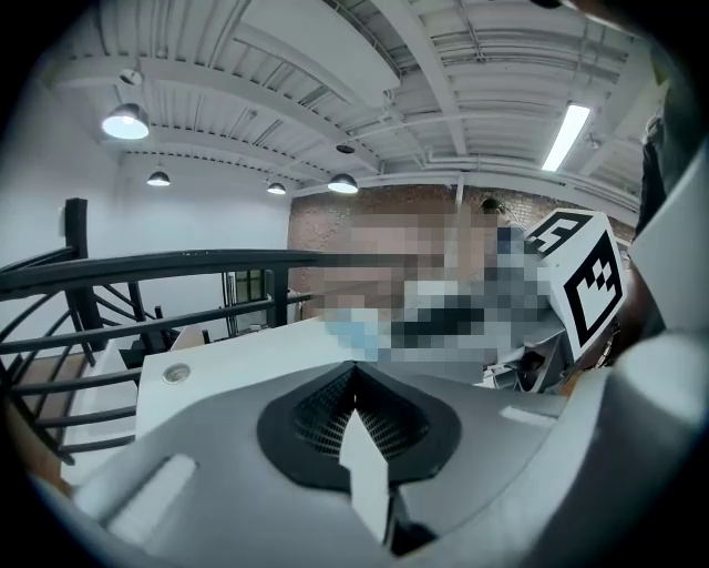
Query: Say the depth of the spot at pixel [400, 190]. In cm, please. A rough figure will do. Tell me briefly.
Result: In camera coordinates, the spot at pixel [400, 190] has a depth of 347 centimeters.
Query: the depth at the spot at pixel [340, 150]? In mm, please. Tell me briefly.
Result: The spot at pixel [340, 150] has a depth from the camera of 2254 millimeters.
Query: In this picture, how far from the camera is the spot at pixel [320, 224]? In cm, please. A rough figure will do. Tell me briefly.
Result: Looking through the camera, the spot at pixel [320, 224] is about 506 centimeters away.
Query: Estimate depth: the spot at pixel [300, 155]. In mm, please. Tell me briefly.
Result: The distance between the lens and the spot at pixel [300, 155] is 3510 millimeters.
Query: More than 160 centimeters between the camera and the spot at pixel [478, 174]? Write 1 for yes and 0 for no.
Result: 1
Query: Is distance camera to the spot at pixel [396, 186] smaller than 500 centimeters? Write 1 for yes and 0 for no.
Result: 1
